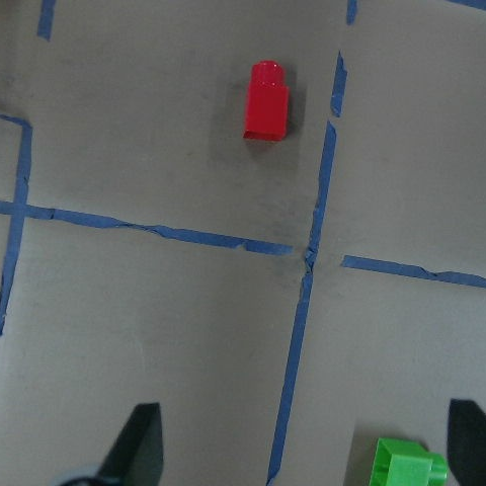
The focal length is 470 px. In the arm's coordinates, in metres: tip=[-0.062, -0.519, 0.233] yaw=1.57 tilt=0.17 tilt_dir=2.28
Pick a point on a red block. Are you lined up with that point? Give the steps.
Red block: pixel (266, 111)
Spot straight below the gripper: (245, 311)
Offset right in the picture ~ 0.016 m
Offset up in the picture ~ 0.158 m
Picture right, in the arm's axes = (cos(yaw), sin(yaw)) = (cos(1.57), sin(1.57)) = (0.001, 1.000)
Picture up, in the arm's axes = (-sin(yaw), cos(yaw)) = (-1.000, 0.001)
Move = offset right * picture right + offset up * picture up = 0.016 * (0.001, 1.000) + 0.158 * (-1.000, 0.001) = (-0.158, 0.016) m
Goal = tip + move = (-0.062, -0.519) + (-0.158, 0.016) = (-0.220, -0.503) m
Distance to move = sqrt((-0.158)**2 + 0.016**2) = 0.159 m
Lined up (within 0.02 m)? 0.159 >= 0.02, so no
